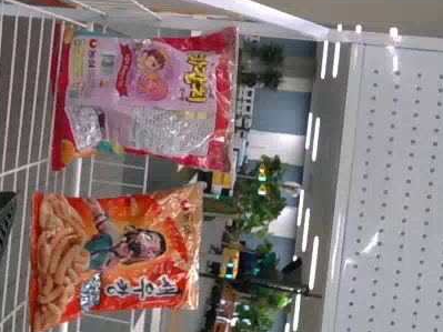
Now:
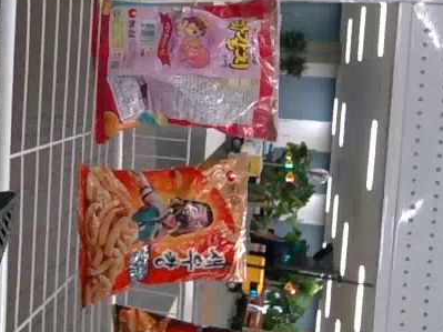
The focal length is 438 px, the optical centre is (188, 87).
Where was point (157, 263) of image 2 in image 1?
[108, 291]
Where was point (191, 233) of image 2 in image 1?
[143, 262]
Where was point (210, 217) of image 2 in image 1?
[163, 246]
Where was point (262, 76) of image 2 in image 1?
[218, 109]
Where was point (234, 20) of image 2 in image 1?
[193, 54]
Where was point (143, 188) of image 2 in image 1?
[98, 215]
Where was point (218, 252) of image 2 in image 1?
[170, 281]
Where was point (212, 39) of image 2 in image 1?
[170, 72]
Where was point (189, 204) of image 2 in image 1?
[142, 233]
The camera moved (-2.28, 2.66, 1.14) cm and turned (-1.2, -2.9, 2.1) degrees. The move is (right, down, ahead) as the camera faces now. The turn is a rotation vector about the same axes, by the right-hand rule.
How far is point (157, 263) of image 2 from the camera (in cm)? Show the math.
Match in image 1: (108, 291)
Lens distortion: small
With the camera's turn undone = (108, 291) rotated by (1.2, 2.9, -2.1) degrees = (139, 281)
Parallax in x = 139 − 157 = -18 px
Pixels from centre = 139 − 188 = -49 px
Depth = (focal length × move right − pixels from centre × move ahead) ÷ parallax = (438 × (-2.28) − (-49) × 1.14) ÷ (-18) = (-998.64 − (-55.86)) ÷ (-18) = -942.78 ÷ (-18) = 52.4 cm
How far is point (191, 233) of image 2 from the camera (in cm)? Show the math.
Match in image 1: (143, 262)
Lens distortion: small
With the camera's turn undone = (143, 262) rotated by (1.2, 2.9, -2.1) degrees = (172, 252)
Parallax in x = 172 − 191 = -19 px
Pixels from centre = 172 − 188 = -16 px
Depth = (focal length × move right − pixels from centre × move ahead) ÷ parallax = (438 × (-2.28) − (-16) × 1.14) ÷ (-19) = (-998.64 − (-18.24)) ÷ (-19) = -980.4 ÷ (-19) = 51.6 cm
